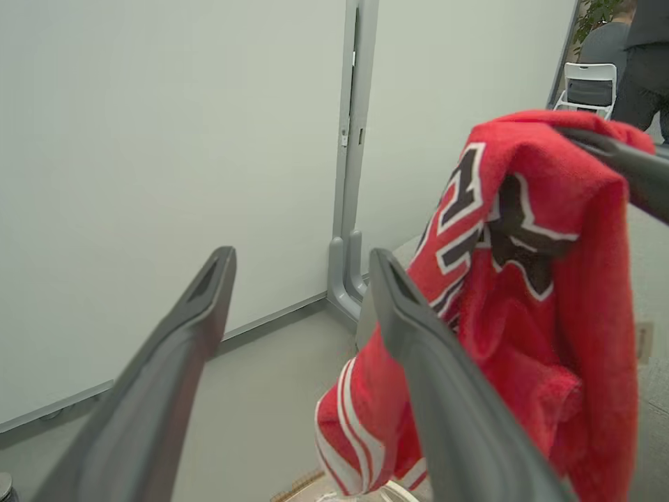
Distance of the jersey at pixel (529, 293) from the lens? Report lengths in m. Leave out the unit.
0.127

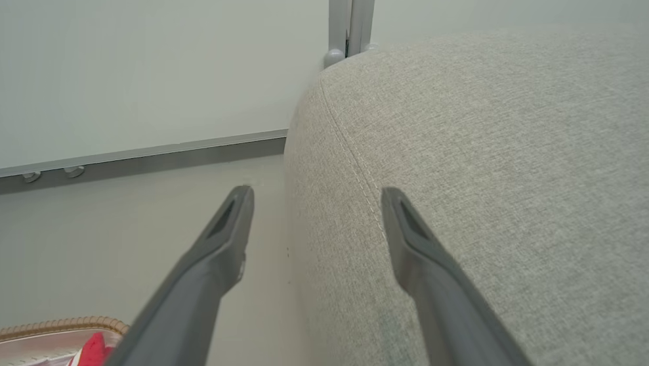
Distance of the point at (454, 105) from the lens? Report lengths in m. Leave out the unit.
0.229

